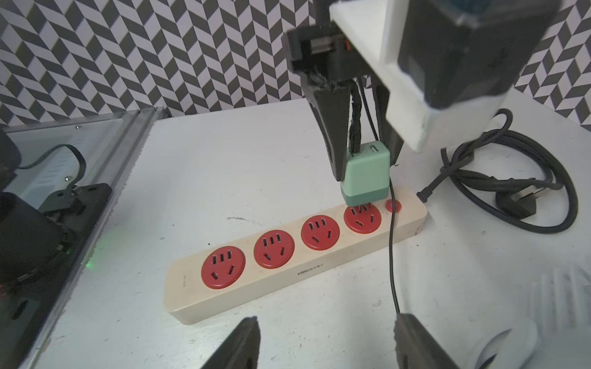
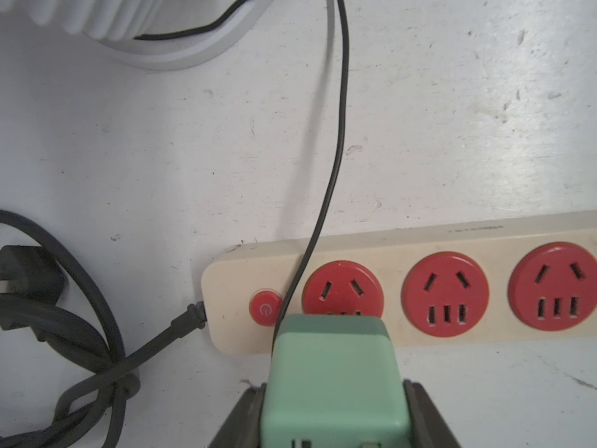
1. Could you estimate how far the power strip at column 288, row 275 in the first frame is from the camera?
Roughly 201 millimetres.
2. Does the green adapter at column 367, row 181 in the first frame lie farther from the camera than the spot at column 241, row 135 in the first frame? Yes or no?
No
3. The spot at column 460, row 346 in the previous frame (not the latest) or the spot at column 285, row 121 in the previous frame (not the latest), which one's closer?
I'd say the spot at column 460, row 346 in the previous frame (not the latest).
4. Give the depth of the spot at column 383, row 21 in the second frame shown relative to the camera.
Around 135 millimetres.
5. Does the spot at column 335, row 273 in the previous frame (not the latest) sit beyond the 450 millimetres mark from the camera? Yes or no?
No
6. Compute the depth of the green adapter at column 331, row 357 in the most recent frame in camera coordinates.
The camera is 89 millimetres from the green adapter at column 331, row 357 in the most recent frame.
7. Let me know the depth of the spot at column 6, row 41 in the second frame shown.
151 millimetres, roughly.
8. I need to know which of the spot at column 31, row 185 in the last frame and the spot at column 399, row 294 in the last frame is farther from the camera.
The spot at column 31, row 185 in the last frame is further away.
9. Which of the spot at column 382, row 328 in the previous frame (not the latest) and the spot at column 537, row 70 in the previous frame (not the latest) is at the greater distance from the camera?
The spot at column 537, row 70 in the previous frame (not the latest) is deeper.
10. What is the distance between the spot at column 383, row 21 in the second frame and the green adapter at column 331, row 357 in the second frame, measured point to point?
Estimated: 134 millimetres.
